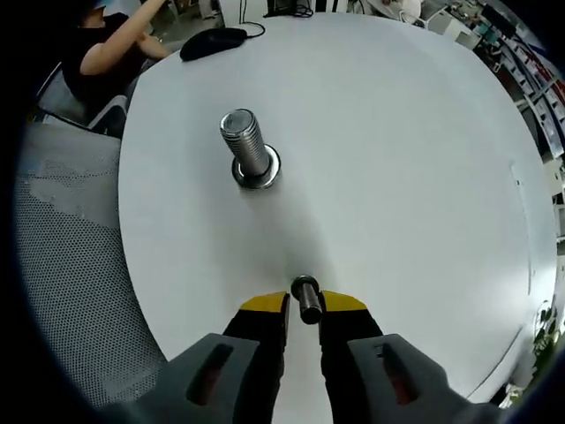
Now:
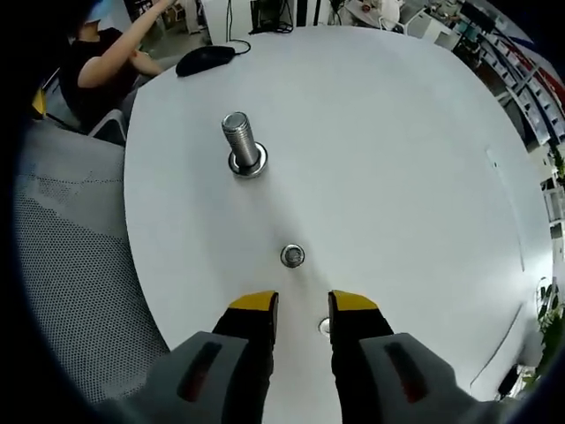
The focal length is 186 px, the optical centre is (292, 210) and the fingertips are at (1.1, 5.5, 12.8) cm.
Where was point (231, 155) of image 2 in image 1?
[235, 162]
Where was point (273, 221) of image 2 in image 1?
[285, 230]
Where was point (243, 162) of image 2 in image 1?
[249, 172]
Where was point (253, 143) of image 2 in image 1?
[263, 147]
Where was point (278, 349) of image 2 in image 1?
[288, 351]
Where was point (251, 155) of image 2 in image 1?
[259, 164]
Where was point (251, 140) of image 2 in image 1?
[259, 145]
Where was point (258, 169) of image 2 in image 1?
[268, 181]
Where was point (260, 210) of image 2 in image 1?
[270, 221]
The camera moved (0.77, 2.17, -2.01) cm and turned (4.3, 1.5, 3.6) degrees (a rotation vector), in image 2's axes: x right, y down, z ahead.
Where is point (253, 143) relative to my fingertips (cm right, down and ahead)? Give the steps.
Match in image 1: (263, 147)
Lens distortion: too large to triangulate
Depth by eye: about 14.2 cm
Right of the camera: about -3.1 cm
Down from the camera: about -5.4 cm
From the fingertips = (right, down, depth) - fingertips = (-3.1, -5.4, 14.2) - (1.1, 5.5, 12.8) = (-4.2, -10.9, 1.4) cm
Between the fingers? no
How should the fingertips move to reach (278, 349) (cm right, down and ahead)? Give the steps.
Match in image 1: (288, 351)
Lens distortion: too large to triangulate
Depth by eye: about 13.5 cm
Right of the camera: about -1.2 cm
Down from the camera: about 12.8 cm
From the fingertips = (right, down, depth) - fingertips = (-1.2, 12.8, 13.5) - (1.1, 5.5, 12.8) = (-2.3, 7.3, 0.7) cm
Between the fingers? no
